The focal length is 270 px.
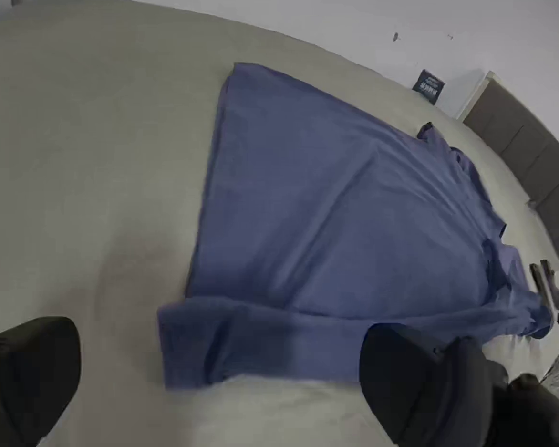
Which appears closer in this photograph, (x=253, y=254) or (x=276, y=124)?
(x=253, y=254)

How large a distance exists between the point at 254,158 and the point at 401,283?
213mm

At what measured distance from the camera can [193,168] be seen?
0.245 meters

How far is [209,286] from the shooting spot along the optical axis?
0.634 ft

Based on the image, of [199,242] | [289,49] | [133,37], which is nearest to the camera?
[199,242]

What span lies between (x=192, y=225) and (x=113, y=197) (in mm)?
71

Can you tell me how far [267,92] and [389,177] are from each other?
0.737ft

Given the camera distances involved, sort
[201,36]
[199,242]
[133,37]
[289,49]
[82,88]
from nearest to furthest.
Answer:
1. [199,242]
2. [82,88]
3. [133,37]
4. [201,36]
5. [289,49]

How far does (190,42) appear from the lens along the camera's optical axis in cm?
45.2

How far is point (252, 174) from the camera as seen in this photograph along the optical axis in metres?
0.275

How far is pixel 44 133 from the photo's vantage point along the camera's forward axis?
188mm

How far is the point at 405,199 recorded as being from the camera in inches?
14.83

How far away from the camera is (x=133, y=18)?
1.576ft

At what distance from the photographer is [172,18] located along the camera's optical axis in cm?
56.5

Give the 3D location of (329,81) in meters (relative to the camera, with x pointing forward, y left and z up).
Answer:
(0.589, -0.132, 0.334)

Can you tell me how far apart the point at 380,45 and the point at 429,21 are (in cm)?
27.8

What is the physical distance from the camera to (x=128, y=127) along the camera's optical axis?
240 millimetres

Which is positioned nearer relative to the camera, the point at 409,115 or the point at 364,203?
the point at 364,203

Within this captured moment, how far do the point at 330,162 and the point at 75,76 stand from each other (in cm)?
37.1

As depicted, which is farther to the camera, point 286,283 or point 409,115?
point 409,115

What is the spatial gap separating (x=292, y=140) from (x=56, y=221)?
0.281 m

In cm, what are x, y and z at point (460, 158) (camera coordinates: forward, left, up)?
(56.4, -45.1, 14.3)

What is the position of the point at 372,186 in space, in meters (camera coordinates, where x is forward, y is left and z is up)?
(0.356, -0.128, 0.047)
